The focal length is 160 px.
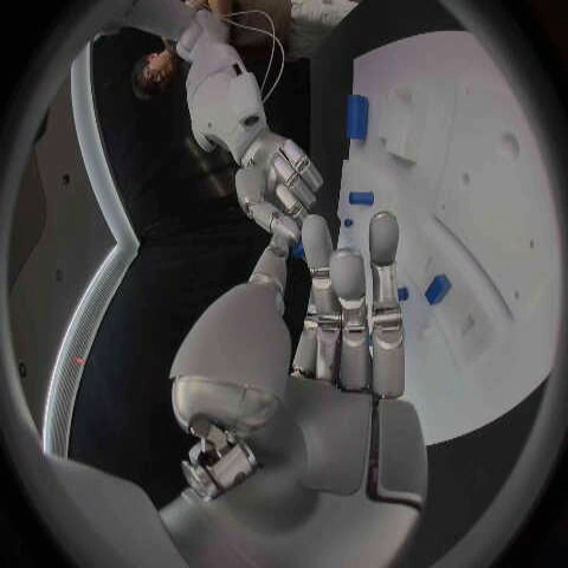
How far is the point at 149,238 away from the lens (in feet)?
3.365

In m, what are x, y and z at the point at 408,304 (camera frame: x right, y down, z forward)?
(0.155, 0.020, 0.167)

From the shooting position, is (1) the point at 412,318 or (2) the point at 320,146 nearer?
(1) the point at 412,318

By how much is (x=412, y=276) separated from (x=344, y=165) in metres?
0.222

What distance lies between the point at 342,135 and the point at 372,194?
180mm

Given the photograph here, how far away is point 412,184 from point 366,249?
12.4 centimetres

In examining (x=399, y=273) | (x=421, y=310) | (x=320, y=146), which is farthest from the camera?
(x=320, y=146)

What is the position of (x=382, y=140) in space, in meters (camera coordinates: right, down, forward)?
(0.136, -0.163, 0.165)

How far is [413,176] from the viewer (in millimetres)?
132

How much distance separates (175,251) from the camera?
3.118 feet

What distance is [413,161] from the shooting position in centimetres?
12.4

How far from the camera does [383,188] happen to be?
18.7 centimetres

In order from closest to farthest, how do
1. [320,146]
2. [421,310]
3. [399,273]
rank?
[421,310] → [399,273] → [320,146]

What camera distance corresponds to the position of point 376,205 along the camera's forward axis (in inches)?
8.09

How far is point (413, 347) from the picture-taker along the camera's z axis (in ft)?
0.515

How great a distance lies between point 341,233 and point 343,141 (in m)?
0.173

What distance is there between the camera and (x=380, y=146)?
0.570 feet

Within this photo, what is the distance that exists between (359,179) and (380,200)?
6.6 centimetres

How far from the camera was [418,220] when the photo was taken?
0.138 m

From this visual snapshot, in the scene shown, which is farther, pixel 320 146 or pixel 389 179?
pixel 320 146

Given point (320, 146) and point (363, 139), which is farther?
point (320, 146)

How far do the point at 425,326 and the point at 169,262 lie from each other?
4.016ft

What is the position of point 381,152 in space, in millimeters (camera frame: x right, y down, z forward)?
(137, -152, 175)
